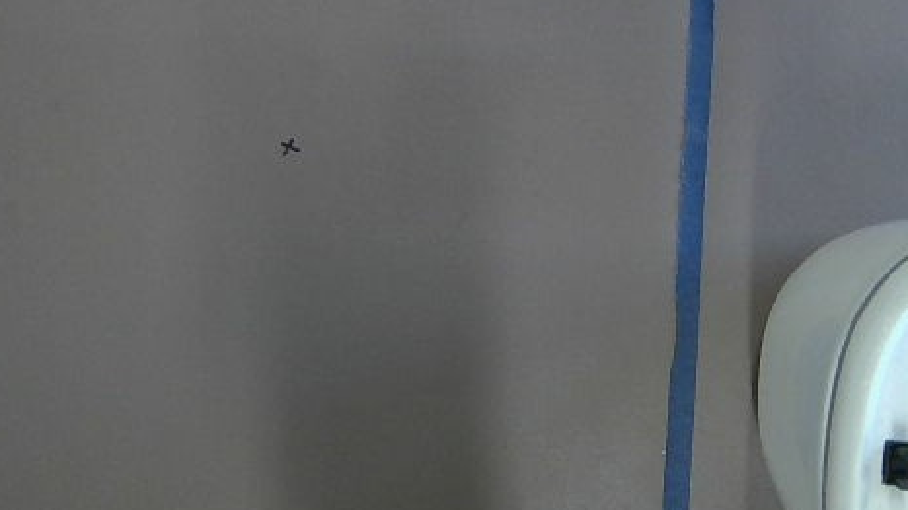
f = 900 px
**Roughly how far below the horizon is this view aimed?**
82°

